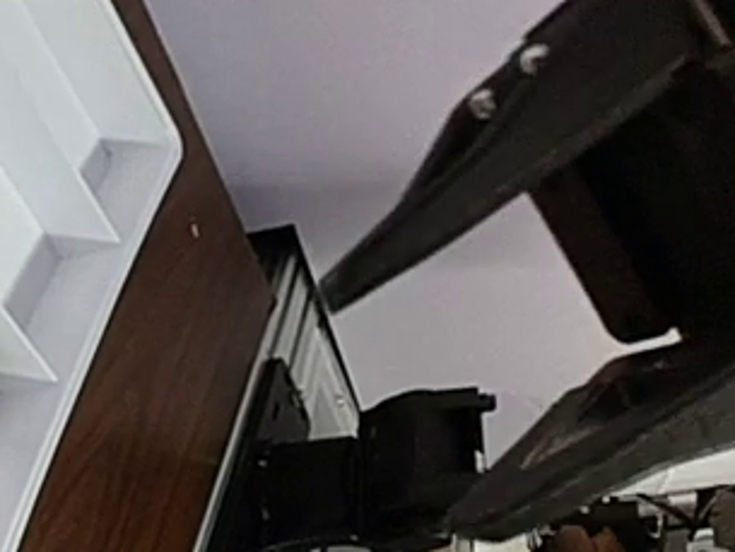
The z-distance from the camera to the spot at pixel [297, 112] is 56 centimetres.
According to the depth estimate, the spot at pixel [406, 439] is 44 centimetres from the camera.
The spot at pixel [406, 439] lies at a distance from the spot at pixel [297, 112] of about 25 centimetres.
